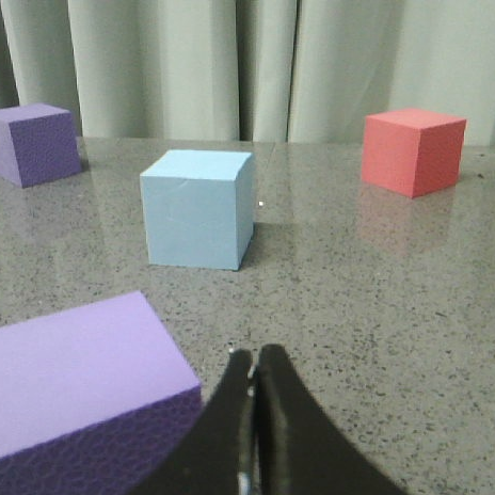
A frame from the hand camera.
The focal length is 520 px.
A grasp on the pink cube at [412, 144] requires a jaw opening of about 0.083 m.
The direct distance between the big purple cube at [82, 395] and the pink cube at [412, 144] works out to 0.360 m.
